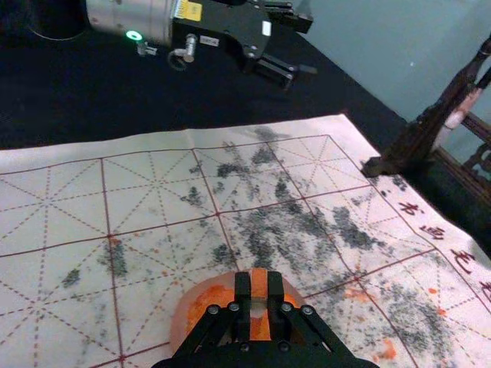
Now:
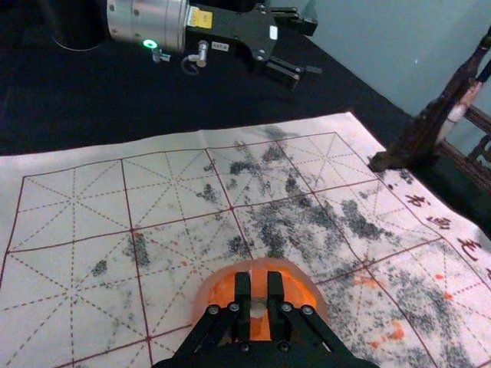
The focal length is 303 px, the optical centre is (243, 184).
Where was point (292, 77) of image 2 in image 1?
[285, 76]
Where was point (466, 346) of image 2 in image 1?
[459, 366]
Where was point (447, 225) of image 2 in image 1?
[441, 235]
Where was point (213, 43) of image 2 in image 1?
[202, 37]
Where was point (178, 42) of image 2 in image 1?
[164, 35]
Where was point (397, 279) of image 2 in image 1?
[389, 293]
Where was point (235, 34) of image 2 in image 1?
[225, 29]
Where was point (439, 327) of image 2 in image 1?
[432, 345]
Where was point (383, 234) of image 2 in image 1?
[375, 244]
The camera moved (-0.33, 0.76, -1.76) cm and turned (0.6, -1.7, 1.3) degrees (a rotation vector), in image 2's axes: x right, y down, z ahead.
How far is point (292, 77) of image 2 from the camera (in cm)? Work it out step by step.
In image 1: (285, 76)
Lens distortion: small
Corrected for the turn = (285, 76) rotated by (-0.6, 1.7, -1.3) degrees = (292, 78)
Parallax in y = 78 - 77 = 1 px, too small to triangulate
Estimated depth ~ 31.2 cm
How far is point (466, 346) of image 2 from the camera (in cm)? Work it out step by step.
In image 1: (459, 366)
Lens distortion: small
Corrected for the turn = (459, 366) rotated by (-0.6, 1.7, -1.3) degrees = (479, 369)
Parallax in y = 369 - 346 = 23 px
Pixels from centre = 369 - 184 = 185 px
Depth = (focal length * move down - pixels from centre * move ahead) / parallax = (303 * 0.76 - 185 * (-1.76)) / 23 = (230.28 - (-325.6)) / 23 = 555.88 / 23 = 24.2 cm
